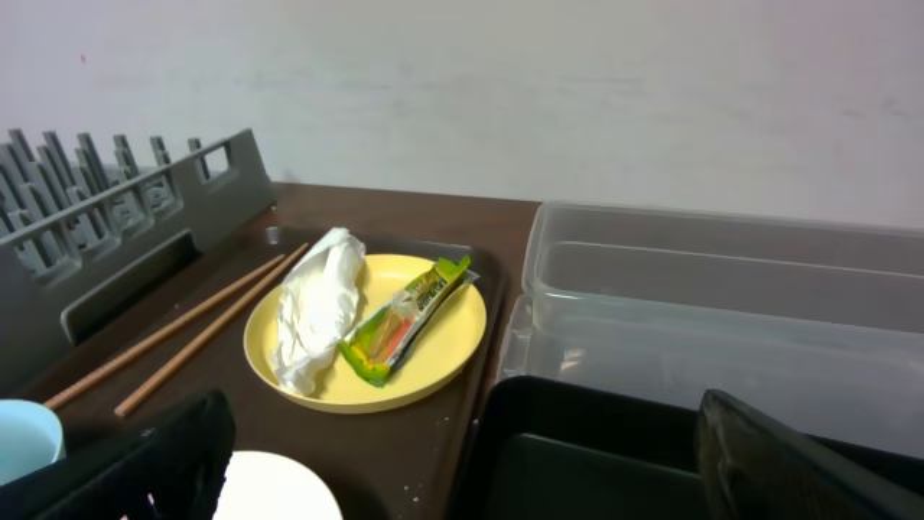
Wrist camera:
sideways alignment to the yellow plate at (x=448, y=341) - 0.009 metres to the left.
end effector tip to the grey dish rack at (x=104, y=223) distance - 0.427 metres.
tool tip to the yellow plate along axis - 0.235 metres.
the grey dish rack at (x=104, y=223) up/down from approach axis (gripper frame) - 0.065 metres down.
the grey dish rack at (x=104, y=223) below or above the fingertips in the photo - Above.
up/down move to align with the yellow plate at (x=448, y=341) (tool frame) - 0.141 metres down.
